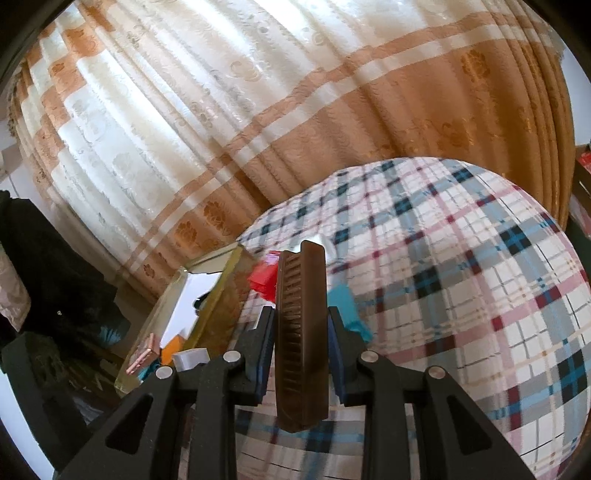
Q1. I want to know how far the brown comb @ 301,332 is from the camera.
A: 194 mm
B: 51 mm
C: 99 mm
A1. C: 99 mm

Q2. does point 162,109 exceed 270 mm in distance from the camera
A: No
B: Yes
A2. B: Yes

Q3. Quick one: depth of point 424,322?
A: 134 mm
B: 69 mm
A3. A: 134 mm

